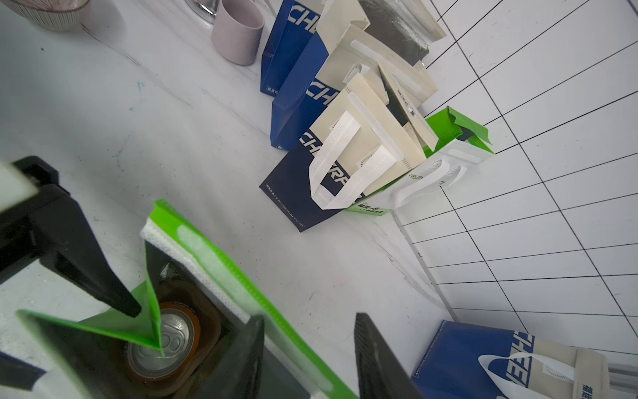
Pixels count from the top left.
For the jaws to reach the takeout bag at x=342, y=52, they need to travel 4.3 centimetres to the right, 12.2 centimetres up and 31.1 centimetres forward.
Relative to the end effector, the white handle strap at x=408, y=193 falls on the right.
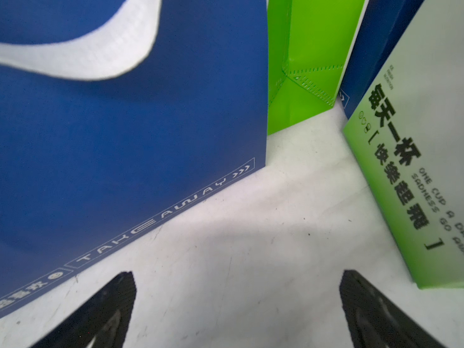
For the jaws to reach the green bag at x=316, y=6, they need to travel 4.9 centimetres to the right, 11.1 centimetres up and 9.6 centimetres forward.
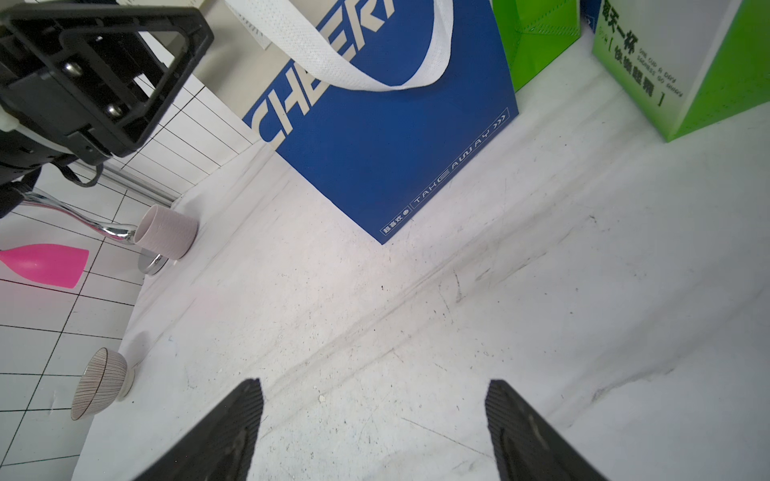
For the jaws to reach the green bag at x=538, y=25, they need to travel 15.6 centimetres to the right, 14.5 centimetres up and 25.6 centimetres forward.
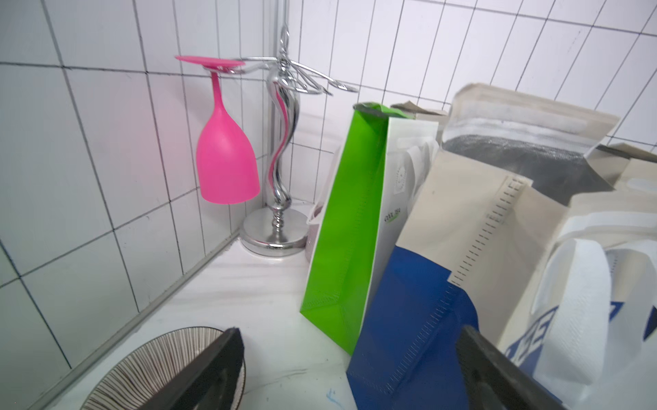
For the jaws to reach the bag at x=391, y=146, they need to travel 4.3 centimetres to the right, 4.3 centimetres up and 13.2 centimetres forward.
